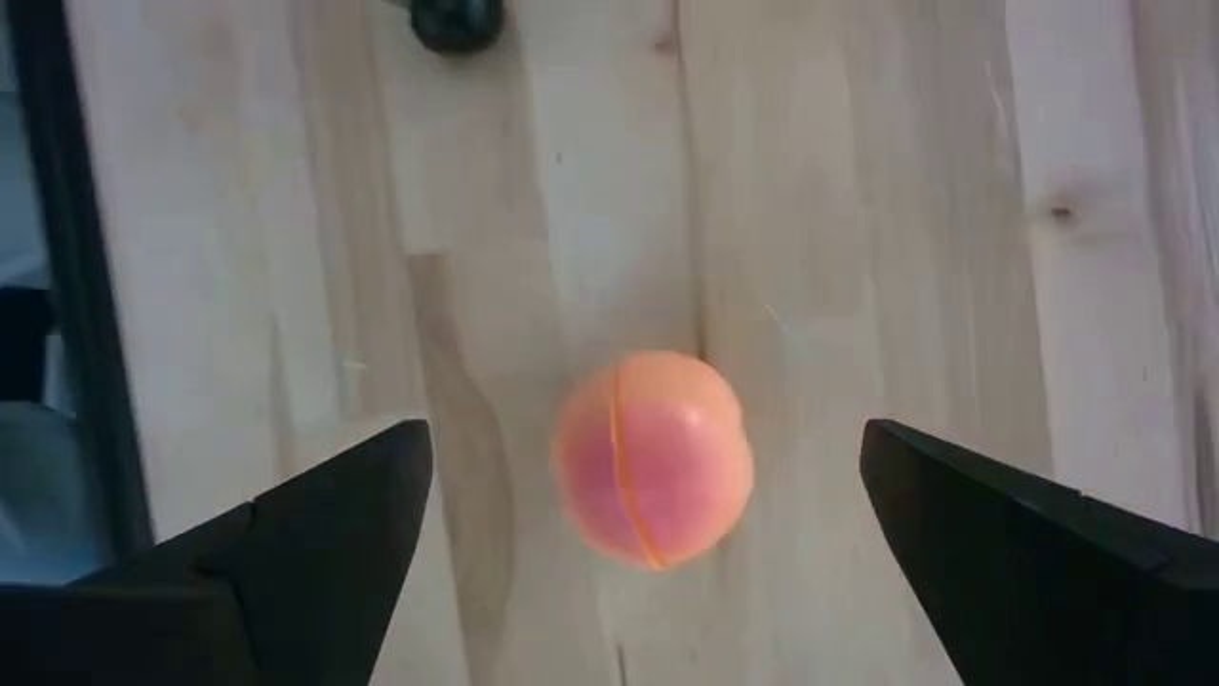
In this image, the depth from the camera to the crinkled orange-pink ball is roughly 0.140m.
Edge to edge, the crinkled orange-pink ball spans 0.047m.
